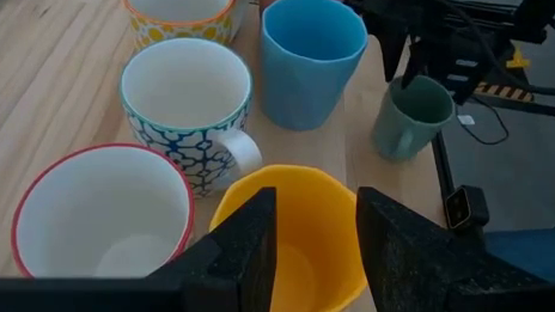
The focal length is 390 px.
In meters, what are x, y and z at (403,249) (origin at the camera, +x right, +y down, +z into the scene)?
(0.025, 0.018, 0.075)

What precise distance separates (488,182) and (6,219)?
1654 millimetres

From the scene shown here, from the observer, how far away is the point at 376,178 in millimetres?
537

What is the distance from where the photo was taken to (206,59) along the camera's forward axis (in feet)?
0.89

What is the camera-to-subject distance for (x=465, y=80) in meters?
0.85

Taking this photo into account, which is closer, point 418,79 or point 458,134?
point 418,79

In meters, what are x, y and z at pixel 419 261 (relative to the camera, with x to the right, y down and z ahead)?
(0.025, 0.019, 0.069)

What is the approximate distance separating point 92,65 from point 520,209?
5.294 feet

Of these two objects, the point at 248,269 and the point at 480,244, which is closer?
the point at 248,269

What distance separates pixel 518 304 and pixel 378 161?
1.712 feet

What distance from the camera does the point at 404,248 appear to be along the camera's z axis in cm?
7.4

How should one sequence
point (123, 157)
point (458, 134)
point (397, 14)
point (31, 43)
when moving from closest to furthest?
point (123, 157) < point (397, 14) < point (31, 43) < point (458, 134)

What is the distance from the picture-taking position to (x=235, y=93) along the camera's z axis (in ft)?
0.85

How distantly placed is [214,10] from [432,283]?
31.6cm

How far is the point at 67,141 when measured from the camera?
0.51 meters

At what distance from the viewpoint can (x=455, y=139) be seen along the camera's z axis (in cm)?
170.6

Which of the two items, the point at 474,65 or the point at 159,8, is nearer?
the point at 159,8

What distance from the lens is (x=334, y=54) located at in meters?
0.36

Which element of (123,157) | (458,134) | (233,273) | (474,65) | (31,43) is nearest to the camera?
(233,273)

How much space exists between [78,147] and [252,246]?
50.4cm

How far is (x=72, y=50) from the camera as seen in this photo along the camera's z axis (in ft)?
2.02

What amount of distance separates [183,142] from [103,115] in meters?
0.35

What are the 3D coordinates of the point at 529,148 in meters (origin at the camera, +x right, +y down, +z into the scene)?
(1.150, -0.033, 1.728)
